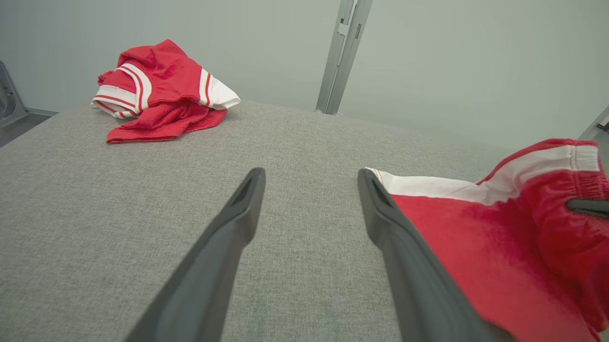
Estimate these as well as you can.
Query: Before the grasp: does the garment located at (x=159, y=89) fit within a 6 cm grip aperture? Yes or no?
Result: no
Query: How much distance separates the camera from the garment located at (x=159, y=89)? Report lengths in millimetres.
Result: Maybe 294 mm.
